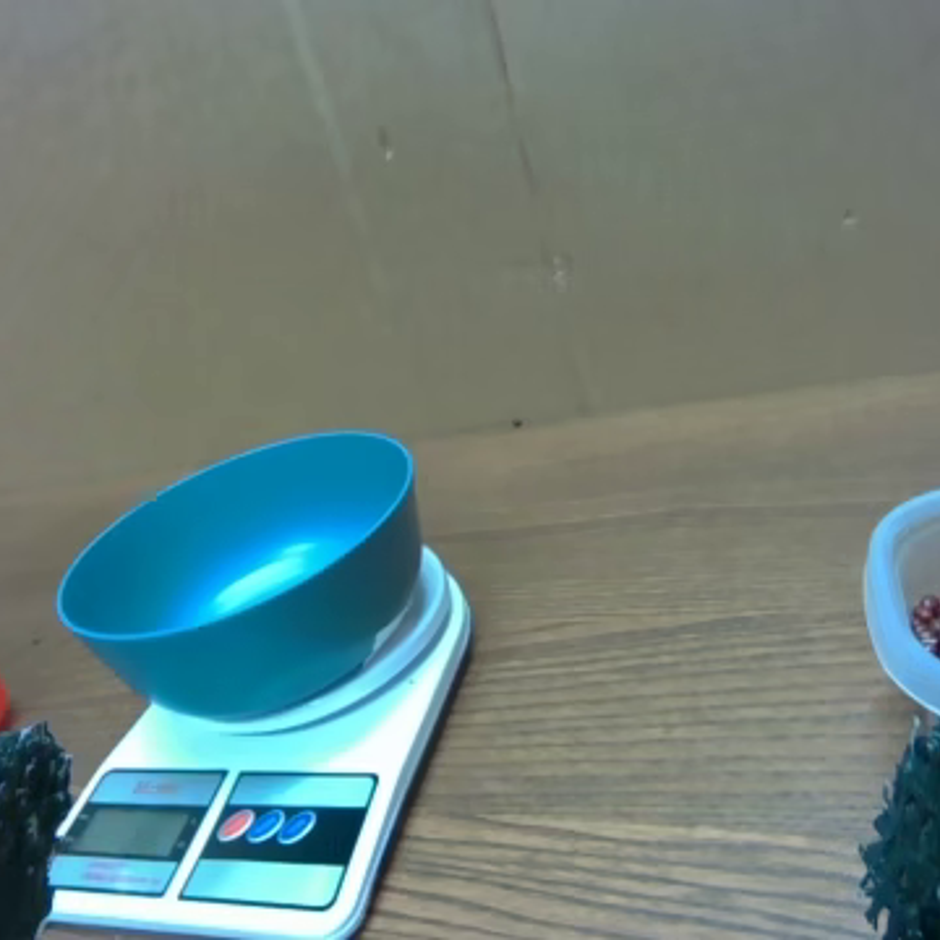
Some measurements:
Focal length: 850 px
Of the white scale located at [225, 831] and the blue bowl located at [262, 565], the fingers are closer to the white scale.
